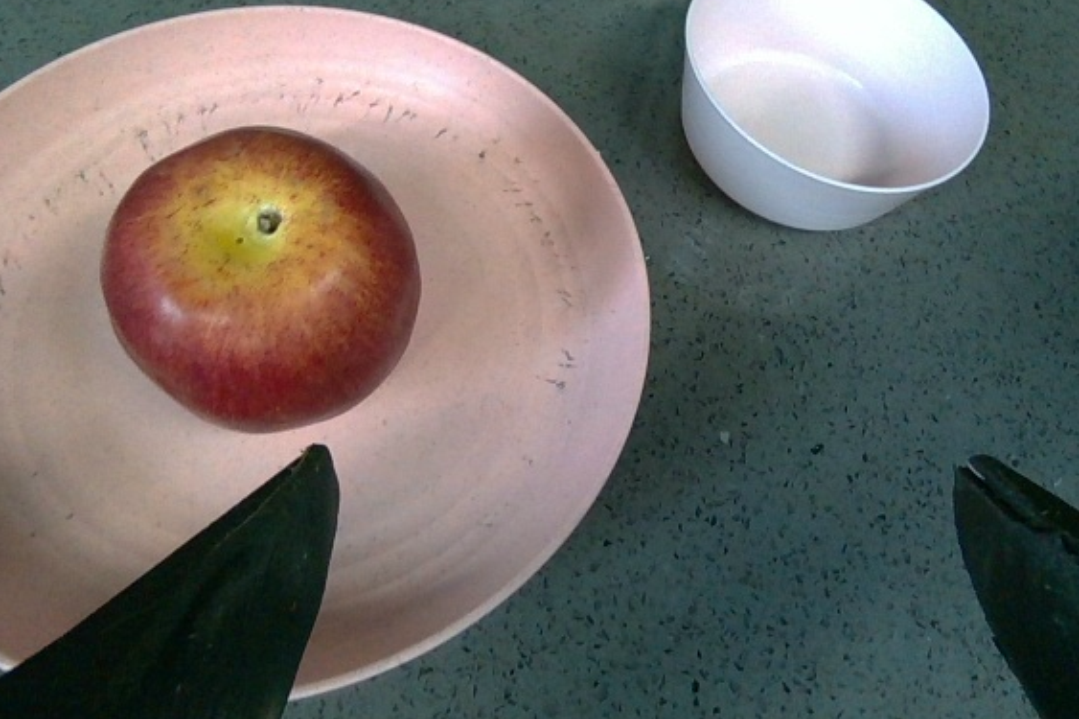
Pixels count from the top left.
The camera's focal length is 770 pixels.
If you measured both the apple and the bowl near (836,100), which would turn out narrower?
A) the apple
B) the bowl
Answer: A
To reach the plate near (483,449), which way would the apple need to slide across the image, right or left?
A) left
B) right
Answer: B
To get to the apple, which way along the depth axis does the bowl near (836,100) move, closer to the camera or farther from it?
A) farther
B) closer
Answer: B
To get to the bowl near (836,100), must the apple move right or left in the picture?
A) right
B) left
Answer: A
To get to the bowl near (836,100), what vertical direction in the photo does the apple need to move in?
A) up
B) down
Answer: A
